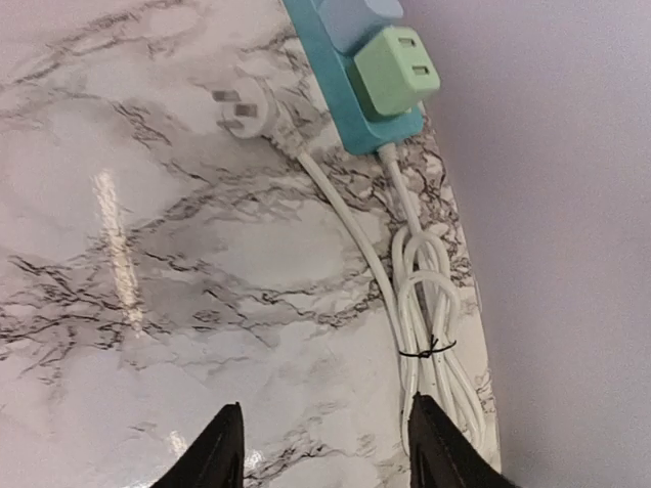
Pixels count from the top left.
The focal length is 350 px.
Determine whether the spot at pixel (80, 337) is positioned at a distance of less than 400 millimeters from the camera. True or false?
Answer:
True.
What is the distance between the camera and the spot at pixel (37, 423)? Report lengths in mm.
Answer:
129 millimeters.
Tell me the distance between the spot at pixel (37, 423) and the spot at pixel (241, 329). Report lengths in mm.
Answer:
133 millimeters.
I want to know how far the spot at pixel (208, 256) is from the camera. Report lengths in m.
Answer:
0.184 meters.
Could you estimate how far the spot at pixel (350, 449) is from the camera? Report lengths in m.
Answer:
0.205 meters.
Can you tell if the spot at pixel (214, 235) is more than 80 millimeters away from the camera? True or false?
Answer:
True.
